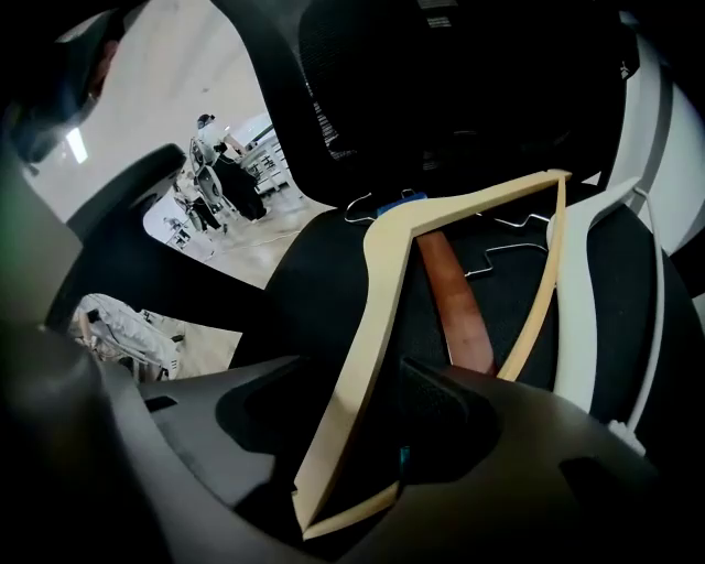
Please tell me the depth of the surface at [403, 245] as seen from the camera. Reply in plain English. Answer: The z-distance from the camera to the surface at [403, 245] is 5.1 in.
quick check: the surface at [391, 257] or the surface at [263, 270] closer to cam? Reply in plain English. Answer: Of the surface at [391, 257] and the surface at [263, 270], the lower depth value goes to the surface at [391, 257].
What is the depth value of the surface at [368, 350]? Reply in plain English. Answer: The scene depth at the surface at [368, 350] is 4.3 in.
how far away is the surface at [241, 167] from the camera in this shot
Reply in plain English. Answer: The distance between the camera and the surface at [241, 167] comes out to 67.2 in.
